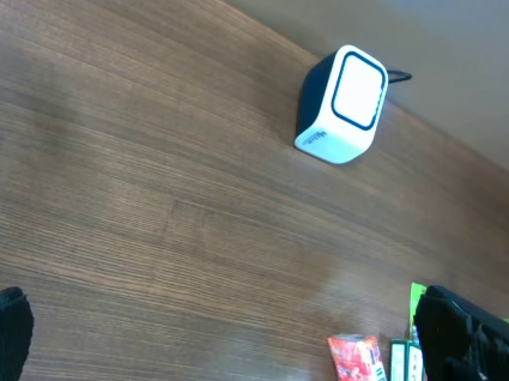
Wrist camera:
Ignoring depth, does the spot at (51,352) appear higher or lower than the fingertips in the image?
The spot at (51,352) is lower in the image.
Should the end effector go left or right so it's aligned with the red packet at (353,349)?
For the red packet at (353,349), it's right.
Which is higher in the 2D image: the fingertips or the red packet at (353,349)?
In the 2D image, the fingertips appear higher than the red packet at (353,349).
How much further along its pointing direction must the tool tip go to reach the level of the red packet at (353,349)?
Roughly 21.0 cm.
